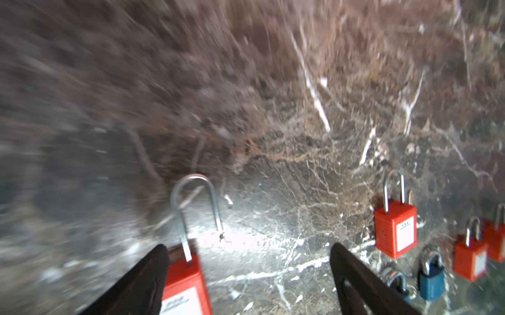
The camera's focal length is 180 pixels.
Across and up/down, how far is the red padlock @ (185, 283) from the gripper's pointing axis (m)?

left 0.040 m and down 0.038 m

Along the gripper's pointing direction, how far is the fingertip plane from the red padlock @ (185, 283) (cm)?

0.7 cm

